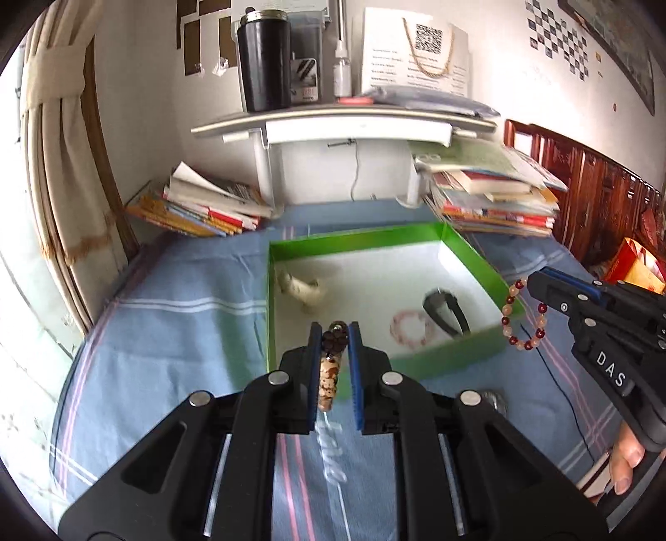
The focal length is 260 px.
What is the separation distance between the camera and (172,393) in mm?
231

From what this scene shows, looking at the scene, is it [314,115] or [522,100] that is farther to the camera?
[522,100]

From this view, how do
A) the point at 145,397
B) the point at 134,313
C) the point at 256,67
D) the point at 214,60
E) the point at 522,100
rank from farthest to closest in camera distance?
the point at 522,100 > the point at 214,60 > the point at 134,313 > the point at 256,67 > the point at 145,397

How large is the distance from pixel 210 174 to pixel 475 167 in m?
0.569

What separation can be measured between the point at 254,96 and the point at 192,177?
0.643 feet

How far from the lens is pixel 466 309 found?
31.9 centimetres

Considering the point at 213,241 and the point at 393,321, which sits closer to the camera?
the point at 393,321

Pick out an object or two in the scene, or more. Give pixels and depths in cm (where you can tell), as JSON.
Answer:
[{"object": "white shelf", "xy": [345, 121], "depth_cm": 27.5}, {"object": "green box", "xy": [478, 258], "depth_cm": 30.3}, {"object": "black tumbler", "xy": [264, 58], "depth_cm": 24.5}, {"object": "pink bead bracelet", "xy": [410, 328]}, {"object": "black band", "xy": [443, 310]}, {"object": "cream bangle", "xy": [301, 289]}]

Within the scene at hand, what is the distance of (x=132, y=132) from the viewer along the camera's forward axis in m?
0.390

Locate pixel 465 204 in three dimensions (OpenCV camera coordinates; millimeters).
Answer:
(242, -110, 414)

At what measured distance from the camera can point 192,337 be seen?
0.299 metres

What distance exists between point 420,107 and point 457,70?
21.9cm

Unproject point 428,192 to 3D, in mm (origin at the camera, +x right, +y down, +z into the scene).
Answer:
(243, -183, 600)

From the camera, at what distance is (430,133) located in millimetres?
290

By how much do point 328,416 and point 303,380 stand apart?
183 mm

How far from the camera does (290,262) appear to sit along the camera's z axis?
36.2 centimetres

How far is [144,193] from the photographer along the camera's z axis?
1.442 ft

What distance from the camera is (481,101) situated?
1.637 ft
